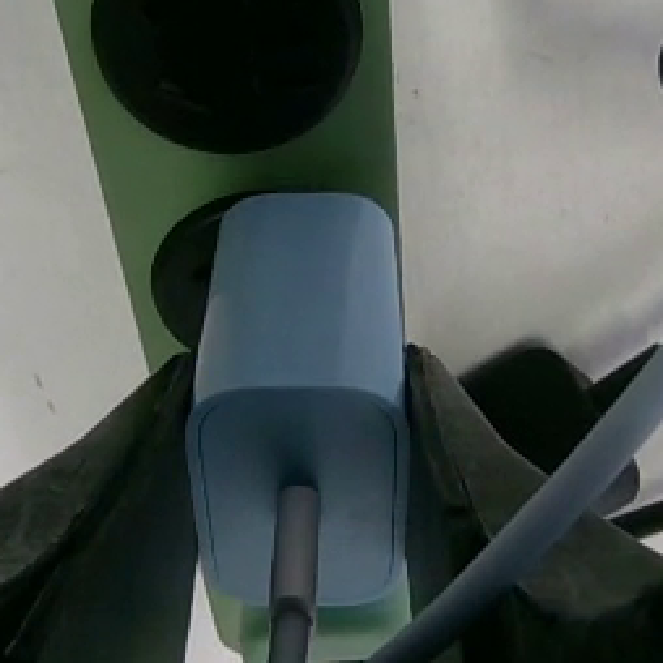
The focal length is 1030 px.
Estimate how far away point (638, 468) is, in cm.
24.2
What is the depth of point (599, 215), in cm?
20.1
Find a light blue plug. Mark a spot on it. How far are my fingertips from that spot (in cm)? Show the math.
Where the fingertips would meet: pixel (302, 373), depth ≈ 14.9 cm
Light blue plug: pixel (304, 330), depth ≈ 12.9 cm
Ahead = object depth - fingertip depth = 12.9 - 14.9 = -2.0 cm
Right of the fingertips ≈ 0.1 cm
Down from the fingertips ≈ -0.8 cm
Total distance = sqrt(ahead^2 + right^2 + down^2) = sqrt((-2.0)^2 + 0.1^2 + (-0.8)^2) = 2.2 cm
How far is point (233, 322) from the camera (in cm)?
13.2
